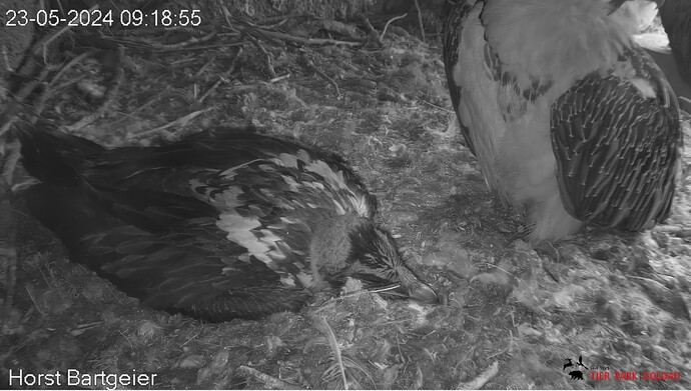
[request] Does the width of the bird lying in nest near (214, 220) exceed 0.15 m?
A) Yes
B) No
[reply] A) Yes
[request] How far back from the lens is the bird lying in nest near (214, 220)?
A) 0.84 m
B) 0.40 m
[reply] A) 0.84 m
